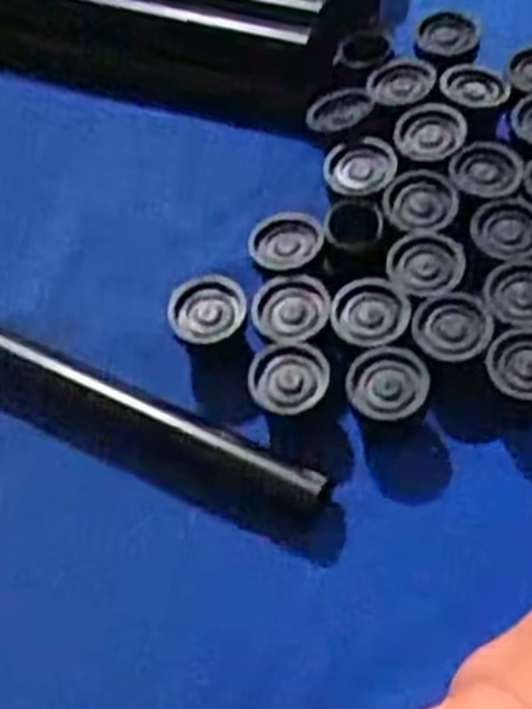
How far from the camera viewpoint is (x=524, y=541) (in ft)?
1.463

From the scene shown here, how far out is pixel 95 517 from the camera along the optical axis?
46.2cm

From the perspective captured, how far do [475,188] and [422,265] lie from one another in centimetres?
5.2

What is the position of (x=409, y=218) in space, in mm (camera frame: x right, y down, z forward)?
(68, -64, 487)

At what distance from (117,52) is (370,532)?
321mm

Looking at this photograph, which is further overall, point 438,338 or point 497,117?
point 497,117

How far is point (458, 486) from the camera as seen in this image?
1.465ft

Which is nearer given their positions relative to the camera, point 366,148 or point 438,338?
point 438,338

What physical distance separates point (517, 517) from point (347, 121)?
0.702 ft

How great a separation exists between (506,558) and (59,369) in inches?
8.70

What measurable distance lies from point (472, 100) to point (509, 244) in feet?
0.294

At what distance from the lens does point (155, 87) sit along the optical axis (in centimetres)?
60.4

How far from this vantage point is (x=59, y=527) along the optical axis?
466 mm

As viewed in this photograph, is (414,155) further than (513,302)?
Yes

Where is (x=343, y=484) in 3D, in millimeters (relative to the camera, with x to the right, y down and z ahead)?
(34, 57, 443)

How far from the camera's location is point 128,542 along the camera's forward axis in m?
0.458

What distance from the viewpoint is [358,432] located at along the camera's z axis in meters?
0.442

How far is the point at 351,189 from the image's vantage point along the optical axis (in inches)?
19.80

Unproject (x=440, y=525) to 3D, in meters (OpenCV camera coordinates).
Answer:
(0.077, 0.075, 0.445)

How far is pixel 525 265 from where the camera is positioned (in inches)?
18.47

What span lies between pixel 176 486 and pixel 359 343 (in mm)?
104
